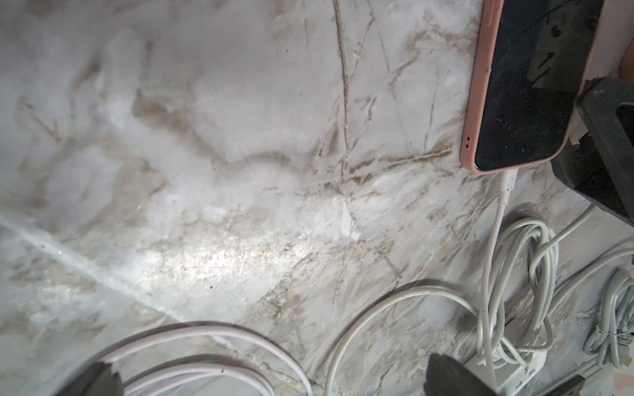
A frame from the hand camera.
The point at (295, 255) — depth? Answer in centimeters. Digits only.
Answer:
17.0
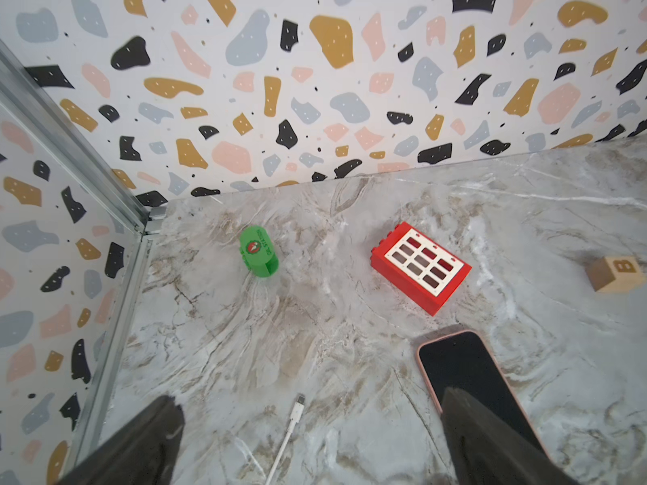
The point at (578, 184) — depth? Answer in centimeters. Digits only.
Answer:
41.8
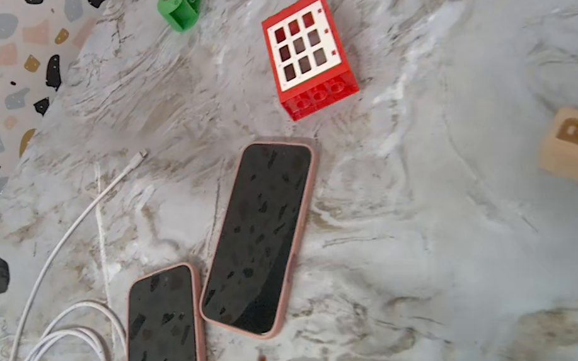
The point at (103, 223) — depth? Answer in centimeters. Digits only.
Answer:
43.9
